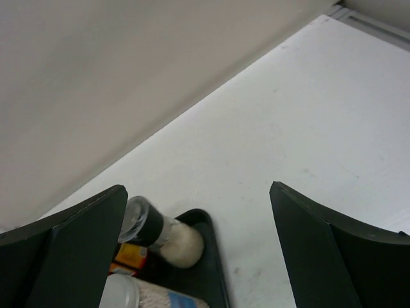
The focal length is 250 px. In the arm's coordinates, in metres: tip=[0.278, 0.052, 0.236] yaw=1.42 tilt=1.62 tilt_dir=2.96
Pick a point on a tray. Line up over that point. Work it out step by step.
Tray: at (197, 212)
Spot straight below the gripper: (312, 282)
Error right in the image ≈ -0.143 m
Error up in the image ≈ 0.126 m
Image right, in the arm's axes = (cos(yaw), sin(yaw)) = (cos(1.42), sin(1.42)) = (0.150, 0.989)
Image up, in the arm's axes = (-sin(yaw), cos(yaw)) = (-0.989, 0.150)
Move = error right × image right + error up × image up = -0.143 × (0.150, 0.989) + 0.126 × (-0.989, 0.150) = (-0.146, -0.123) m
Target = tip + move = (0.278, 0.052) + (-0.146, -0.123) = (0.132, -0.071) m
Distance to move = √((-0.146)² + (-0.123)²) = 0.191 m
Lined up already (within 0.02 m)? 0.191 ≥ 0.02, so no
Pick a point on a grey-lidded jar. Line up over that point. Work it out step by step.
Grey-lidded jar: at (163, 236)
Spot straight below the gripper: (312, 282)
Error right in the image ≈ -0.150 m
Error up in the image ≈ 0.062 m
Image right, in the arm's axes = (cos(yaw), sin(yaw)) = (cos(1.42), sin(1.42)) = (0.150, 0.989)
Image up, in the arm's axes = (-sin(yaw), cos(yaw)) = (-0.989, 0.150)
Move = error right × image right + error up × image up = -0.150 × (0.150, 0.989) + 0.062 × (-0.989, 0.150) = (-0.084, -0.139) m
Target = tip + move = (0.278, 0.052) + (-0.084, -0.139) = (0.194, -0.087) m
Distance to move = √((-0.084)² + (-0.139)²) = 0.162 m
Lined up already (within 0.02 m)? 0.162 ≥ 0.02, so no
